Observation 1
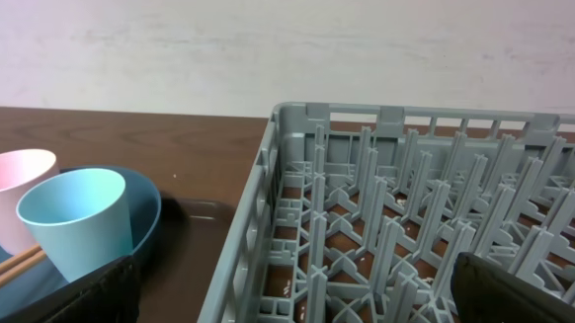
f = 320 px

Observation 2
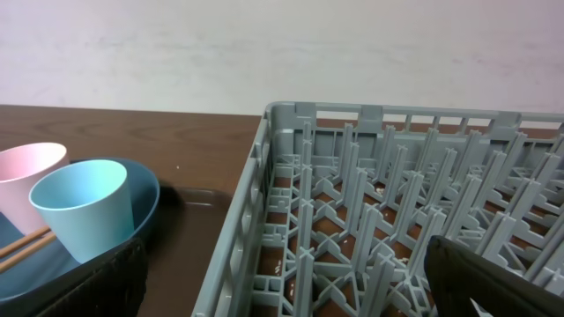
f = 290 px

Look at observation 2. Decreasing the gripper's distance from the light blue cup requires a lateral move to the left.
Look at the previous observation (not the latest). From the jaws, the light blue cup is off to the left as seen in the photo.
